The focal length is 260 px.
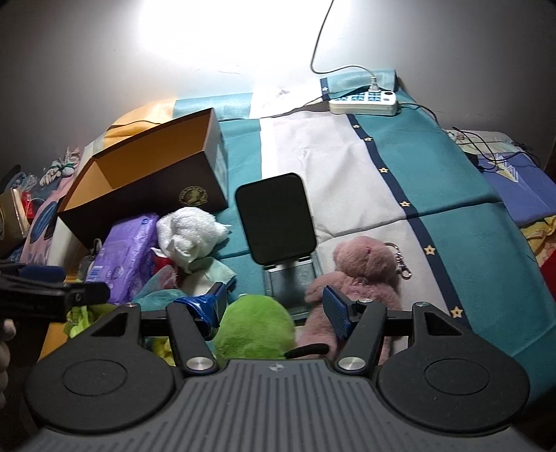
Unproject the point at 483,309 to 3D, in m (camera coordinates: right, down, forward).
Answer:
(0.237, 0.097, 0.217)

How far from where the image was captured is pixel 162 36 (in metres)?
0.526

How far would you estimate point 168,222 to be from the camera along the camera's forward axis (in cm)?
34.2

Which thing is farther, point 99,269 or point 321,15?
point 321,15

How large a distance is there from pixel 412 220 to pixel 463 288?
0.121 m

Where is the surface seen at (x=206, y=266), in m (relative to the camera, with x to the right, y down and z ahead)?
(-0.093, 0.053, 0.325)

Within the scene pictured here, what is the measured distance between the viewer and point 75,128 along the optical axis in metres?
0.687

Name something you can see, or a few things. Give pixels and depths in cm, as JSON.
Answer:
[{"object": "white power strip", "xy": [363, 101], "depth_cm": 54.4}, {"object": "green plush", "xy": [256, 327], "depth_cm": 20.1}, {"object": "black phone stand", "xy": [276, 216], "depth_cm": 25.6}, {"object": "pink bear", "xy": [361, 271], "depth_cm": 24.5}]

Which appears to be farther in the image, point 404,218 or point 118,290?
point 404,218

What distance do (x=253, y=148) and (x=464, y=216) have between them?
424mm

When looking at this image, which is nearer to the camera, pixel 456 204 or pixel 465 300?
pixel 465 300

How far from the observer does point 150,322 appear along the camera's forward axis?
8.3cm

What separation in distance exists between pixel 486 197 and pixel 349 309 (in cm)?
38.9

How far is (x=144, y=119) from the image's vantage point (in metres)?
0.641

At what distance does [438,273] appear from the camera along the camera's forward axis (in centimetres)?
26.5

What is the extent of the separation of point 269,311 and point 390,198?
25.5 cm

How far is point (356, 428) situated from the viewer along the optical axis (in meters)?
0.036

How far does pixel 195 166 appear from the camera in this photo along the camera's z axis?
1.156 feet
